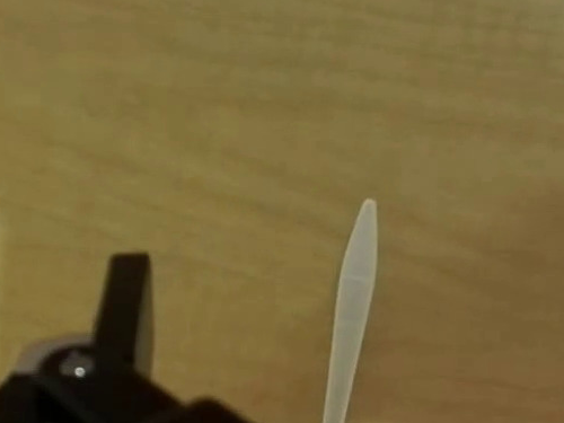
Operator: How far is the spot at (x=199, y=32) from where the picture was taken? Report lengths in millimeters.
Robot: 270 mm
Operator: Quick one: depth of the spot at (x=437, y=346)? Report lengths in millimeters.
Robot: 271 mm
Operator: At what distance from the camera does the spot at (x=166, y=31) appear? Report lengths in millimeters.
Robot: 272 mm
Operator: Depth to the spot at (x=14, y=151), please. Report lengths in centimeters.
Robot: 28.8 cm
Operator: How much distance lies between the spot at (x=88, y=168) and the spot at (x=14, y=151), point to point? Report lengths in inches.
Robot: 1.1 in
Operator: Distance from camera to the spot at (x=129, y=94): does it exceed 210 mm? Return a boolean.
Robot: True
